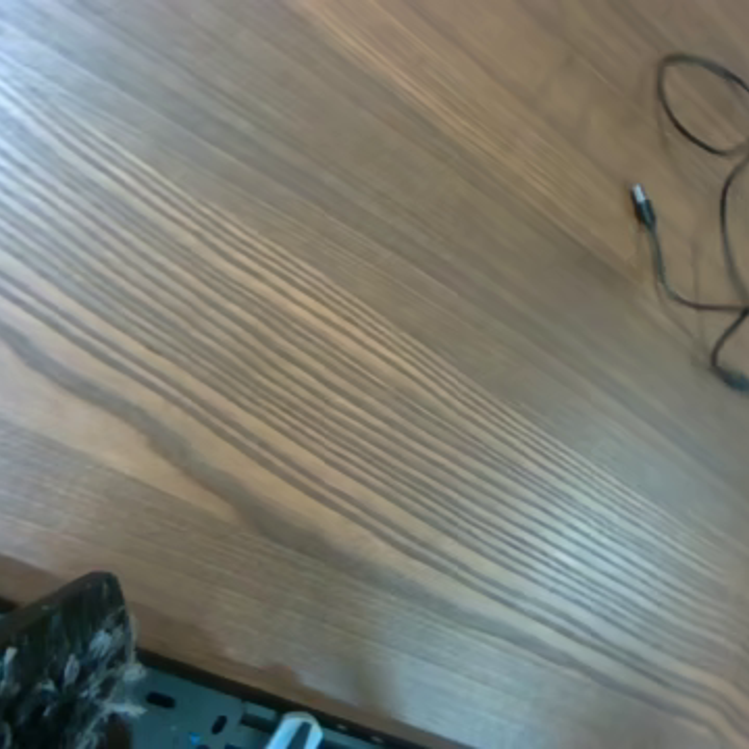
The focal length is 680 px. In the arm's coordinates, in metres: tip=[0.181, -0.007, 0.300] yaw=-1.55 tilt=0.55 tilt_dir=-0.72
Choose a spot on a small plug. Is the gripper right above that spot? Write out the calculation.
Small plug: pixel (646, 215)
Going straight down, the gripper lands at: (245, 403)
Gap right in the image ≈ 0.278 m
Gap up in the image ≈ 0.129 m
Image right, in the arm's axes = (cos(yaw), sin(yaw)) = (cos(-1.55), sin(-1.55)) = (0.021, -1.000)
Image up, in the arm's axes = (-sin(yaw), cos(yaw)) = (1.000, 0.021)
Move = gap right · image right + gap up · image up = 0.278 · (0.021, -1.000) + 0.129 · (1.000, 0.021) = (0.135, -0.275) m
New position = tip + move = (0.181, -0.007) + (0.135, -0.275) = (0.316, -0.282) m
Length of the move = √(0.135² + (-0.275)²) = 0.306 m
Lined up (within 0.02 m)? 0.306 ≥ 0.02, so no
